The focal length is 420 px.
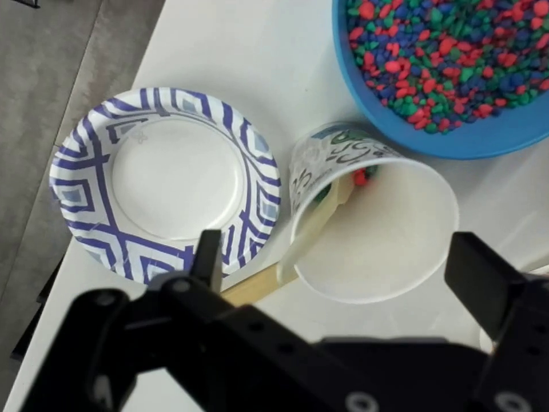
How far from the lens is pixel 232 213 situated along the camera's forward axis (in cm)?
32.4

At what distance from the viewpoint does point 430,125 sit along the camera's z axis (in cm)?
26.7

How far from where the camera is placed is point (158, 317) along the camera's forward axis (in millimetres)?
110

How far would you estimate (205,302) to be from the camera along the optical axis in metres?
0.11

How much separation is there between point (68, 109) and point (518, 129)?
1.12 metres

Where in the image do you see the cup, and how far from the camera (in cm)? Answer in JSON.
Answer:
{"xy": [389, 241], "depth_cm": 27.2}

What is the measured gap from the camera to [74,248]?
34.2 cm

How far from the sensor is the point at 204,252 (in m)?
0.14

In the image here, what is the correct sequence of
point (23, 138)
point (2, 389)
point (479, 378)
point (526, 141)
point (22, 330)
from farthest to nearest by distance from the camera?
point (2, 389), point (22, 330), point (23, 138), point (526, 141), point (479, 378)

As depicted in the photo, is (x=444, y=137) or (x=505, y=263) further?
(x=444, y=137)

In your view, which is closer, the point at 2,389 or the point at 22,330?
the point at 22,330

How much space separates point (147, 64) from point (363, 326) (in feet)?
0.99

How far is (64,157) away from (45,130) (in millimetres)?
1019

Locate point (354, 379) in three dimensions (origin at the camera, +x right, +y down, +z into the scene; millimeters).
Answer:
(14, 30, 74)

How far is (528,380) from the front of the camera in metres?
0.08

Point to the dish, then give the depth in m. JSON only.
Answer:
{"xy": [178, 177], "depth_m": 0.314}

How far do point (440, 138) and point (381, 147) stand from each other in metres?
0.05

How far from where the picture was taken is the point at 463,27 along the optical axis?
26.4 centimetres

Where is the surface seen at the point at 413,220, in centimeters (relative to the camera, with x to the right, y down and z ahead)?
(8.5, 0.9, 26.0)

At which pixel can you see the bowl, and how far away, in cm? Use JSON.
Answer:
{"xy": [465, 145], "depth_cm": 26.4}
